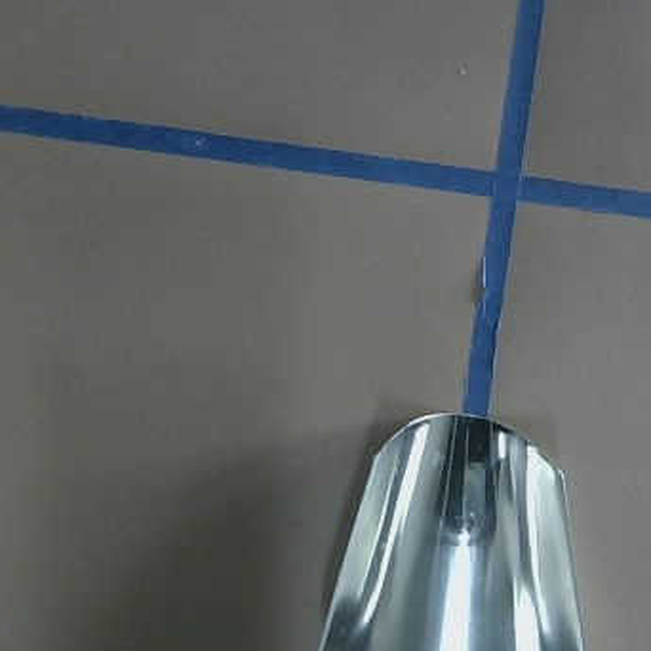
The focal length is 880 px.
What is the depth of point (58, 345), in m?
0.333
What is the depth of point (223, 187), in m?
0.336
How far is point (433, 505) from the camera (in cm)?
32.3
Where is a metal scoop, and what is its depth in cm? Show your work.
Position in the image: (452, 619)
Edges: (343, 564), (572, 564)
Size in the image = 572 − 343 = 229 px
Actual size ≈ 8.5 cm
Distance from the camera = focal length × actual size / size in the image = 880 × 8.5 / 229 = 32.7 cm
